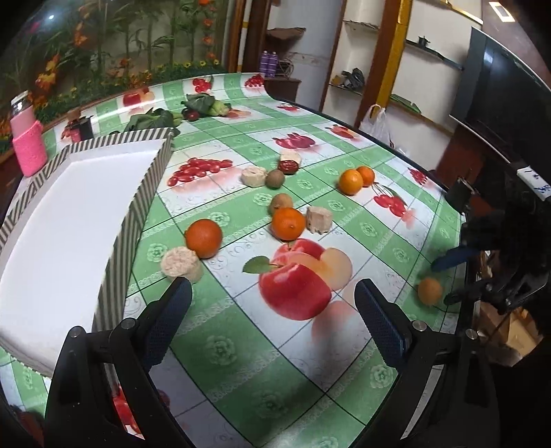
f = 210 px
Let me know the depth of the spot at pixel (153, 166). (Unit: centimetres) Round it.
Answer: 20 centimetres
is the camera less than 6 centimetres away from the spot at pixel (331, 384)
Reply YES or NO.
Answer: NO
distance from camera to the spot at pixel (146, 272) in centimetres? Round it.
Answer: 15 centimetres
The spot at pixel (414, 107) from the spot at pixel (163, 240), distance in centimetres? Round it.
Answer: 153 centimetres
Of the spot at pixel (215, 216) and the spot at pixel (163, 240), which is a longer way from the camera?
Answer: the spot at pixel (215, 216)
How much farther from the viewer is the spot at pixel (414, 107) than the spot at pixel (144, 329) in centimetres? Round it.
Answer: 93 centimetres
